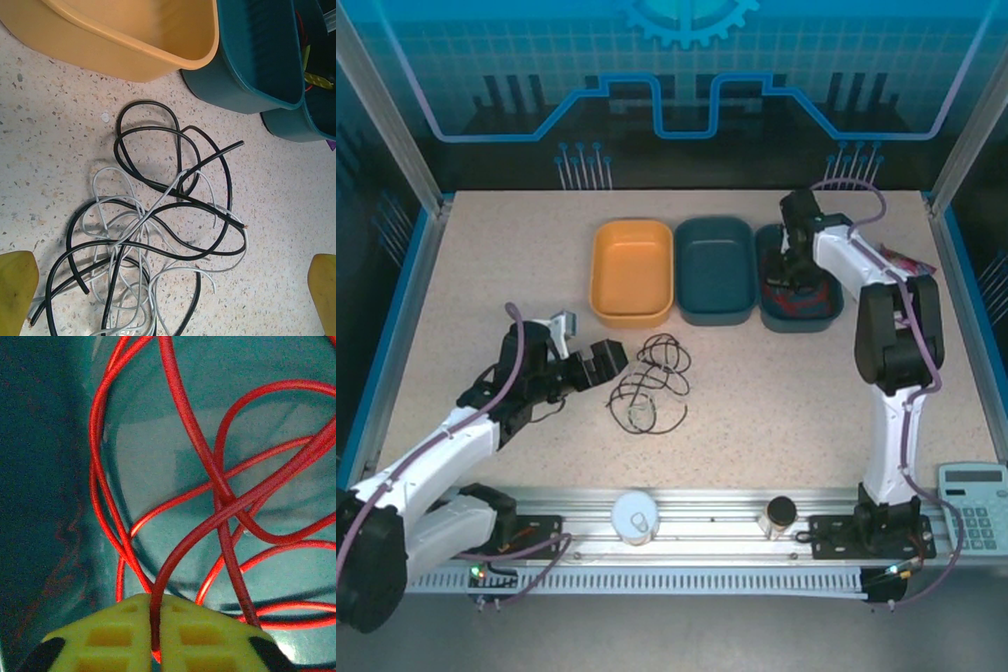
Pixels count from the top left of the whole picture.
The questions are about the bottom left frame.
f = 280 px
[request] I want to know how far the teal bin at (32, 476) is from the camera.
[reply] 0.091 m
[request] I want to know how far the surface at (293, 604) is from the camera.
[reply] 0.123 m
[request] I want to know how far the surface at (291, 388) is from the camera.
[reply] 0.107 m
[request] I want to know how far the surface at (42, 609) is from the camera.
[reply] 0.092 m
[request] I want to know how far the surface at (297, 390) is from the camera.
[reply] 0.111 m
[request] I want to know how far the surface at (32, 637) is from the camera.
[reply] 0.087 m
